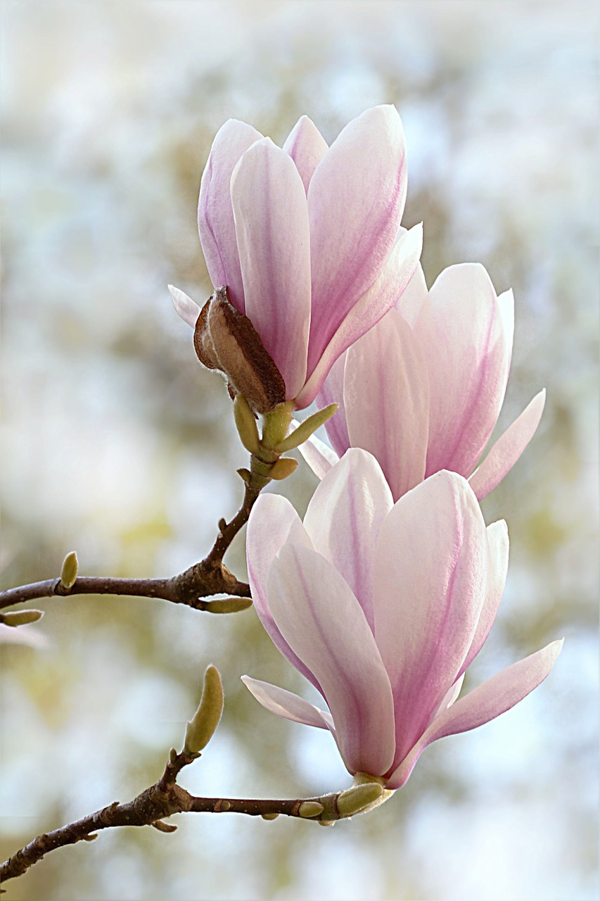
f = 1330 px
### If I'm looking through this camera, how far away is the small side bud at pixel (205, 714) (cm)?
It's roughly 31.2 centimeters from the lens.

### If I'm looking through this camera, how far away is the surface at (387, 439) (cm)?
It's roughly 35.5 centimeters from the lens.

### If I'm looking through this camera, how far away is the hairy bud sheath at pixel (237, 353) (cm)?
It's roughly 33.6 centimeters from the lens.

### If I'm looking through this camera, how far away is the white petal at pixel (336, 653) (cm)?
It's roughly 31.7 centimeters from the lens.

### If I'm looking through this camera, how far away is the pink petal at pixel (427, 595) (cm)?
It's roughly 31.3 centimeters from the lens.

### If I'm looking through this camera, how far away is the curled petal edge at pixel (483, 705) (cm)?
It's roughly 32.7 centimeters from the lens.

